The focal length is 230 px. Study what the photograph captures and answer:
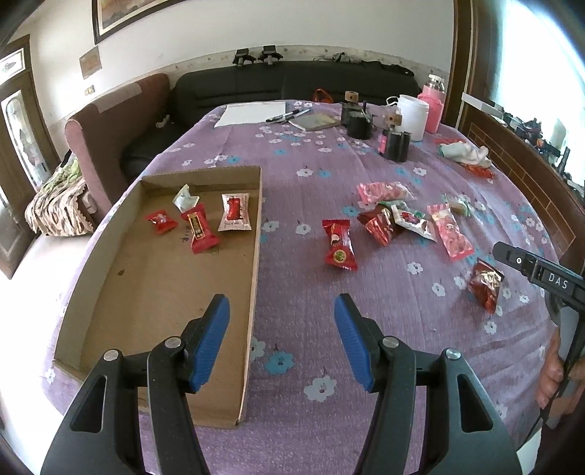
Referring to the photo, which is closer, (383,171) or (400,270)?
(400,270)

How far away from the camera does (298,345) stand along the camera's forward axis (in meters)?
0.177

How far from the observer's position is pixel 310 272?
0.743 ft

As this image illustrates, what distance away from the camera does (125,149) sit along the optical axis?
107.7 centimetres

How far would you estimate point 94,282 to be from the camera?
19.5cm

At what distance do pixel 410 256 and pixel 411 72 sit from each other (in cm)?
173.7

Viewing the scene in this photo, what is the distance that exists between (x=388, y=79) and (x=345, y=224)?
1.556m

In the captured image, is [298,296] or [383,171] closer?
[298,296]

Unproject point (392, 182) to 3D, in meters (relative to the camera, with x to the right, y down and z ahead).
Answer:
(0.167, -0.087, 0.304)

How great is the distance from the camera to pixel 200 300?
203 millimetres

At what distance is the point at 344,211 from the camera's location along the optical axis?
0.943ft

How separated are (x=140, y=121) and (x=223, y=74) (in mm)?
650

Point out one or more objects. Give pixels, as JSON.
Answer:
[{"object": "window", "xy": [541, 54]}]

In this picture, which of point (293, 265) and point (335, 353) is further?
point (293, 265)

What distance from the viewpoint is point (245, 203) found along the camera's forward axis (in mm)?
284

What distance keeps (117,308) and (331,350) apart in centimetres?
22.6

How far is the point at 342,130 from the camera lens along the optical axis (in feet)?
1.564

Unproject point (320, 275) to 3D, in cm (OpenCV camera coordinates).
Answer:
(3.9, 3.6, 22.4)
